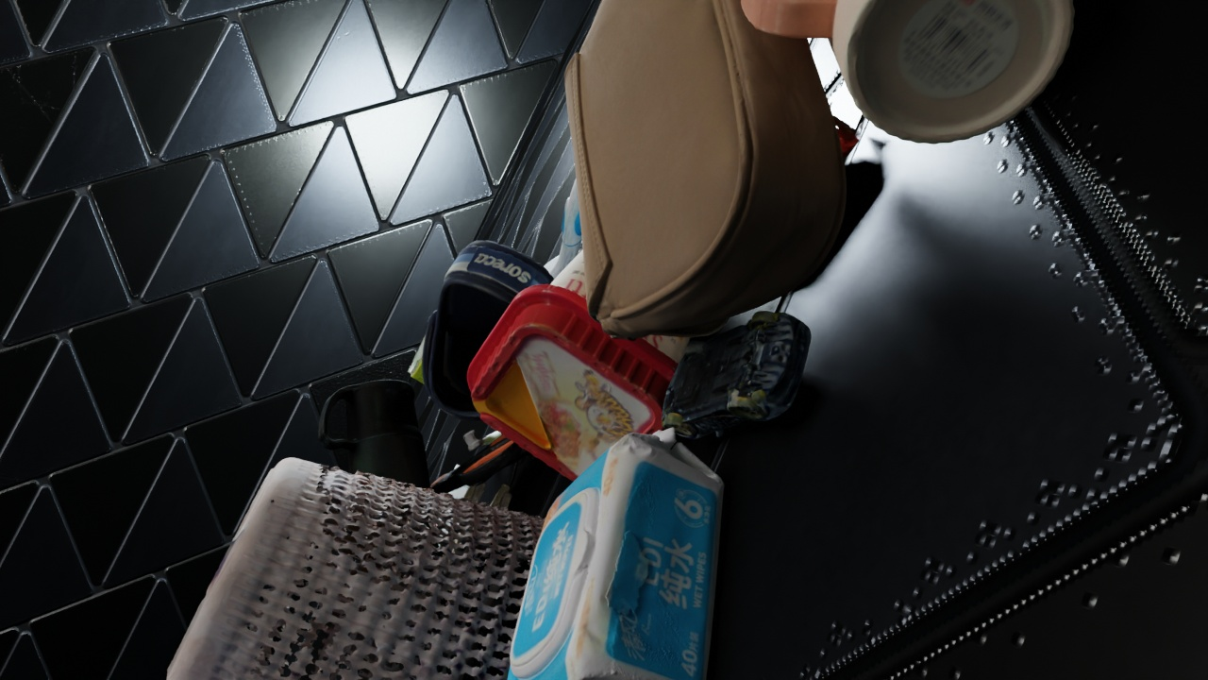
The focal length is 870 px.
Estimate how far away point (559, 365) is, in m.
0.47
